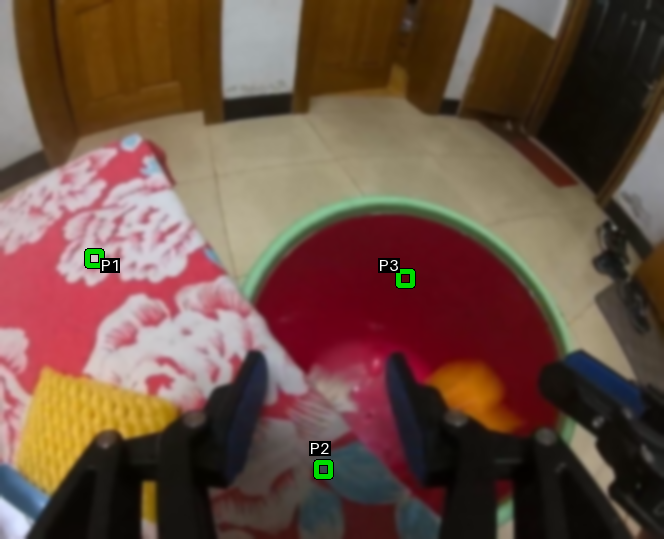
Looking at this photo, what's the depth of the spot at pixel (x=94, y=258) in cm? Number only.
15.5
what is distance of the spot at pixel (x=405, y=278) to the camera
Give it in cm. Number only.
29.7
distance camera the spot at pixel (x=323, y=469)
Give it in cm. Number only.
10.6
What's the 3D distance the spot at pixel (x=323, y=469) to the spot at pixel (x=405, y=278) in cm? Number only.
21.6
